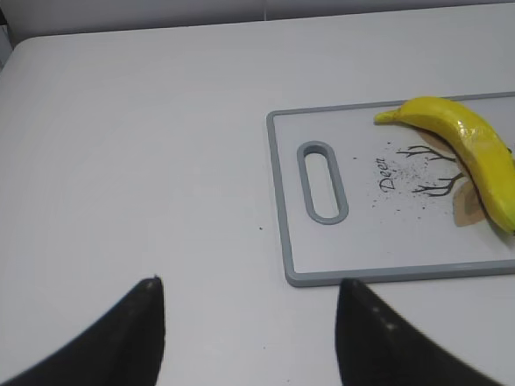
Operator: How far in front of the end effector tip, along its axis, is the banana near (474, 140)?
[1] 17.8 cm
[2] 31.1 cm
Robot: [2]
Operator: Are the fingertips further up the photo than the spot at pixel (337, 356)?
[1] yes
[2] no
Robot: [1]
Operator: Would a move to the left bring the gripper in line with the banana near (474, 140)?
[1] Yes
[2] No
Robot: [2]
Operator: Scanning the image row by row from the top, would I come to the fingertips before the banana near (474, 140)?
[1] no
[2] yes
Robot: [1]
